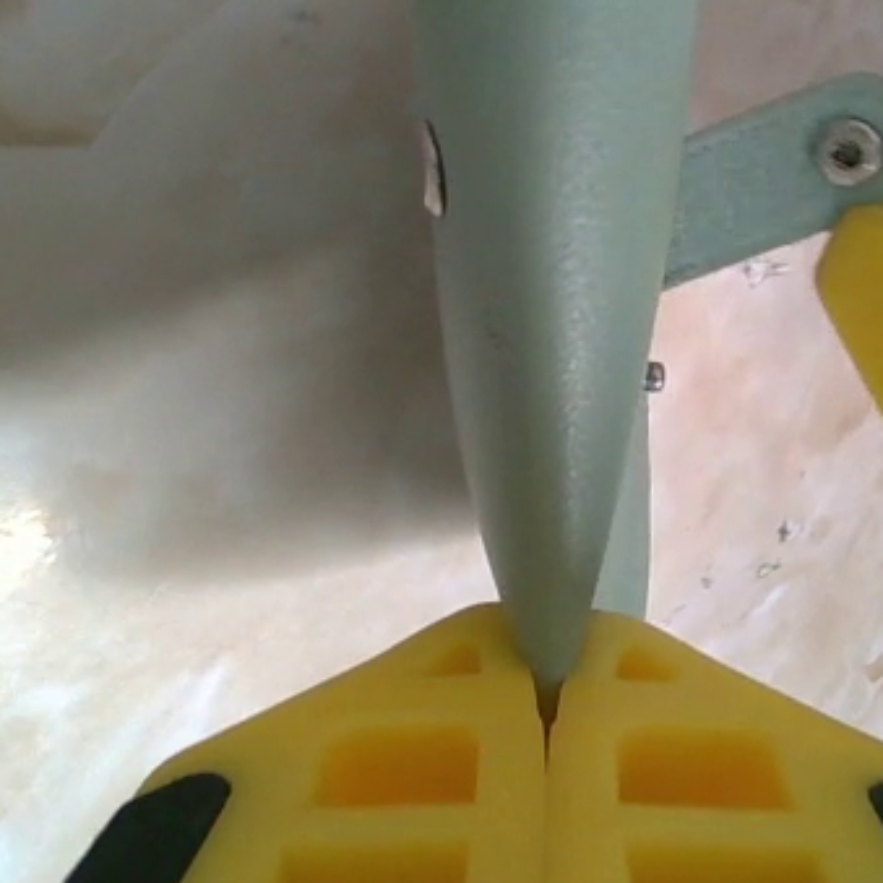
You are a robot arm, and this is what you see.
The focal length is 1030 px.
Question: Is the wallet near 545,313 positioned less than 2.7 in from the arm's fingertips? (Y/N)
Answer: Y

